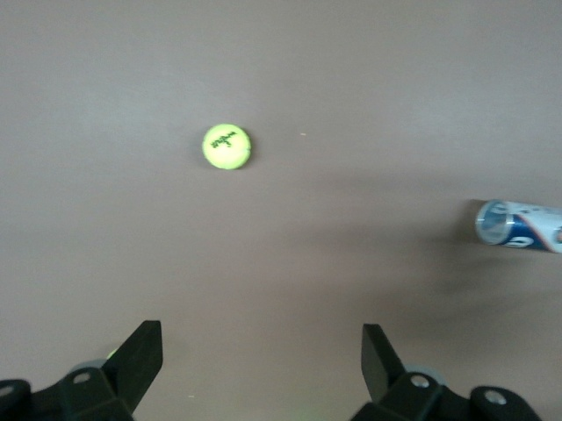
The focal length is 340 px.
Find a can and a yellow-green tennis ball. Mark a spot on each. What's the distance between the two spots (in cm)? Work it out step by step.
Can: at (507, 224), depth ≈ 52.5 cm
Yellow-green tennis ball: at (226, 146), depth ≈ 49.1 cm
Offset across the image ≈ 44.5 cm
Depth offset = 52.5 - 49.1 = 3.4 cm
Straight-line distance = √(offset across the image² + depth offset²) = √(44.5² + 3.4²) = 44.6 cm
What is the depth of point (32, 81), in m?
0.521
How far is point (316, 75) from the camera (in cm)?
53.6
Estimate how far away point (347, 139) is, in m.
0.559
